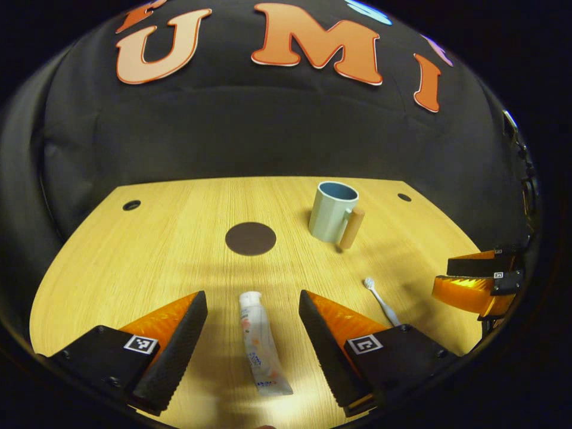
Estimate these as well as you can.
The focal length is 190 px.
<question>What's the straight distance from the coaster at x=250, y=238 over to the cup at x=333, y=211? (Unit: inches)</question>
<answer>Around 5.8 in.</answer>
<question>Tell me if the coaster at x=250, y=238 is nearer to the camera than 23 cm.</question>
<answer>No.</answer>
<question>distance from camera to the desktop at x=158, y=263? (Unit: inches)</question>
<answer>Around 9.7 in.</answer>
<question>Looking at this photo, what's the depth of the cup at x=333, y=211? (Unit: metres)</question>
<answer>Around 0.288 m.</answer>
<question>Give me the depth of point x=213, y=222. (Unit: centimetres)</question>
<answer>Around 35.3 cm.</answer>
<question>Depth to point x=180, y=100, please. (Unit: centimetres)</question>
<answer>Around 36.2 cm.</answer>
